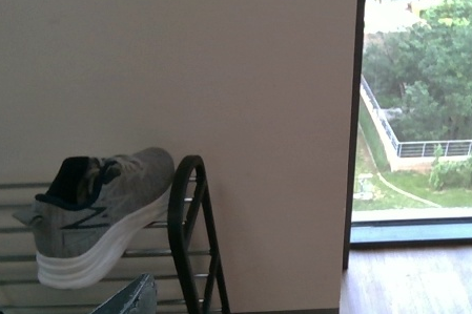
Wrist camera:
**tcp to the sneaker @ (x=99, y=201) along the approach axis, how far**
0.299 meters or so.

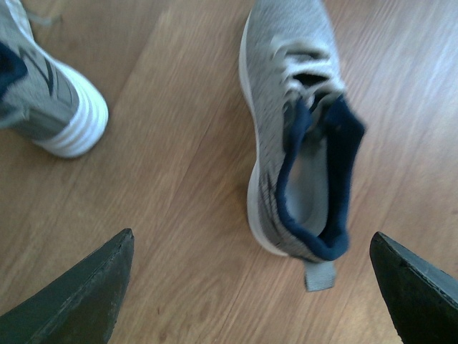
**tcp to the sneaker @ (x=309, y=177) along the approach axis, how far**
0.131 meters or so.

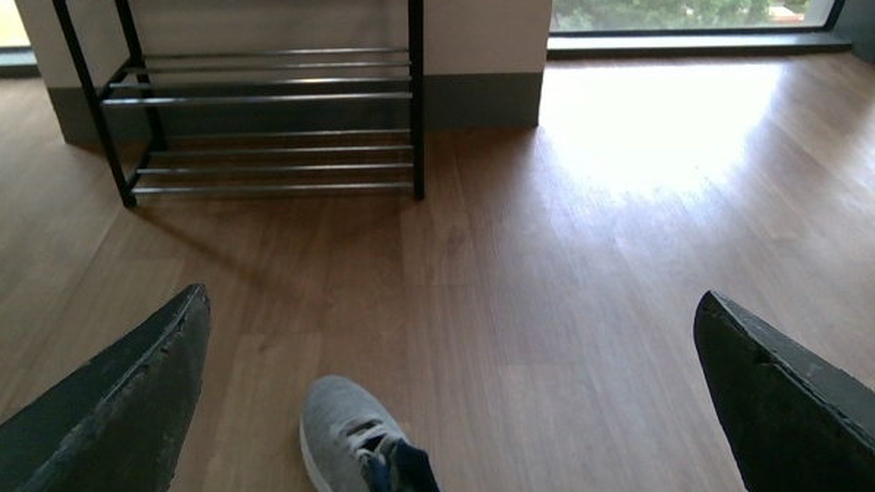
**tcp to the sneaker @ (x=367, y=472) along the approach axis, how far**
0.213 meters or so.

